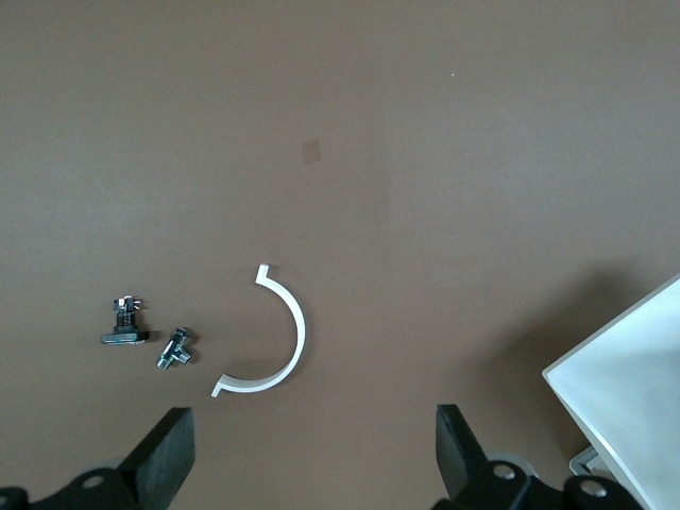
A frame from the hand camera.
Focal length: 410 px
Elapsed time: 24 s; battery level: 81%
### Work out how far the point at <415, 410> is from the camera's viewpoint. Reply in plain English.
I'd say 57.7 centimeters.

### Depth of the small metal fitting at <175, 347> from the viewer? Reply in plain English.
Maybe 56.9 centimeters.

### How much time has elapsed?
24 seconds have elapsed.

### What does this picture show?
Two small shiny fittings and a curved white piece lie on a plain brownish surface, with dark gripper fingers at the bottom and part of a white object at the lower right.

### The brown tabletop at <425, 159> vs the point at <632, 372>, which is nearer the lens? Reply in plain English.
The point at <632, 372> is nearer.

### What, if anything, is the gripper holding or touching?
The gripper is not holding anything.

